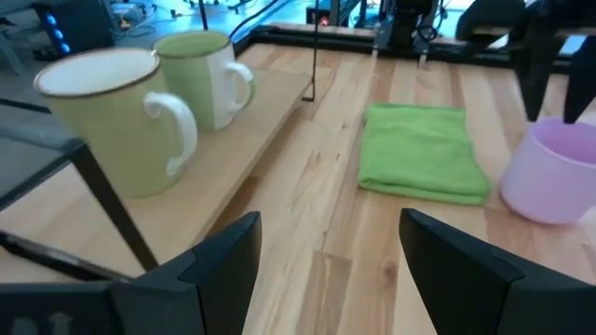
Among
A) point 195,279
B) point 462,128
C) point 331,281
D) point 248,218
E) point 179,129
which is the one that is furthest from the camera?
point 462,128

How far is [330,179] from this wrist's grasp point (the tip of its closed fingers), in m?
0.284

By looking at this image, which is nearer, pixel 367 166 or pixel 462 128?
pixel 367 166

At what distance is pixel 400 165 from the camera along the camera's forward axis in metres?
0.384

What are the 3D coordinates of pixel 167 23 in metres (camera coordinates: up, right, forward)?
(1.718, -1.567, 3.499)

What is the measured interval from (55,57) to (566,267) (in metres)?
3.714

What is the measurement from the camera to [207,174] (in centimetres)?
33.1

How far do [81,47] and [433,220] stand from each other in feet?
11.664

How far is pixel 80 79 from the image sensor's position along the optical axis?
254 millimetres

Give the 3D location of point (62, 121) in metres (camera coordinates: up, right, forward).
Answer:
(0.040, -0.194, 0.243)

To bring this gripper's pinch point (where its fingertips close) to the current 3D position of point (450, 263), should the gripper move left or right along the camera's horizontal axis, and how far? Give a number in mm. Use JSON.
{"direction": "right", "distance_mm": 27}

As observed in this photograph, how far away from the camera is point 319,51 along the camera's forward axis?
73.9 centimetres

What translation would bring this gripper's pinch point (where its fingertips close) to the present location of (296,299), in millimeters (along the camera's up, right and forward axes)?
(-98, -14, 163)

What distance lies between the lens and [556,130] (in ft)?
1.074

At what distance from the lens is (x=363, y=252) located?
309 mm

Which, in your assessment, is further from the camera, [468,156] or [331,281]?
[468,156]

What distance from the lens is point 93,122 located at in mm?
238

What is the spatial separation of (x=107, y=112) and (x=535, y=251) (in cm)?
42.1

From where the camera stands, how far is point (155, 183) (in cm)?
30.1

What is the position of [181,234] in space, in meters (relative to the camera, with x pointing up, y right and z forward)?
(-0.057, -0.108, 0.271)

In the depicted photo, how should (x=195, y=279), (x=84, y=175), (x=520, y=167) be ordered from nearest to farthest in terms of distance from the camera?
(x=195, y=279) < (x=84, y=175) < (x=520, y=167)

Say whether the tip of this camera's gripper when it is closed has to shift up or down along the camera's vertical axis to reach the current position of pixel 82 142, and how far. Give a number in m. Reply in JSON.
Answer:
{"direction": "up", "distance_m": 0.033}

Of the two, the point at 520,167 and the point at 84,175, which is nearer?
the point at 84,175

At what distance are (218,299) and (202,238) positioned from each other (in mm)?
226

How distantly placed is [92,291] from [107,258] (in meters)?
0.266

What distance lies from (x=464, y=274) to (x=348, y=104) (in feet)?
1.612

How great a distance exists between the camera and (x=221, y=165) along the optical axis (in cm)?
34.2
